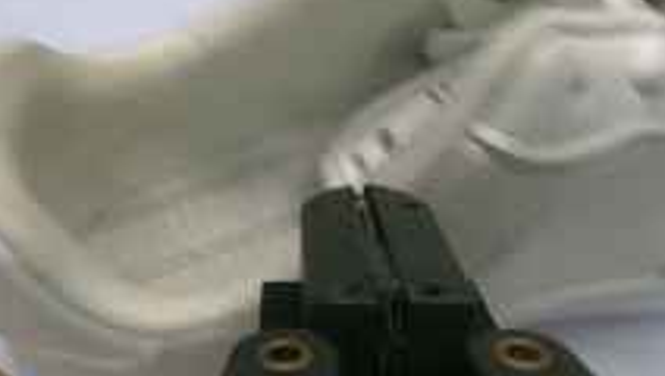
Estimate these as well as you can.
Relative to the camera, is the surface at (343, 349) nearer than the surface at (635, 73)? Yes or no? yes
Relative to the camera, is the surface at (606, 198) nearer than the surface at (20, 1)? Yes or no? yes
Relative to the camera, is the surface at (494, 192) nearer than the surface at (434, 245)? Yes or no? no
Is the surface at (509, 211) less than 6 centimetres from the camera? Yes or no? no
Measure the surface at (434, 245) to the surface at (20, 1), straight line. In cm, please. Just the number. 25.9
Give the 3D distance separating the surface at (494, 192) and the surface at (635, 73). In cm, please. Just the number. 3.4
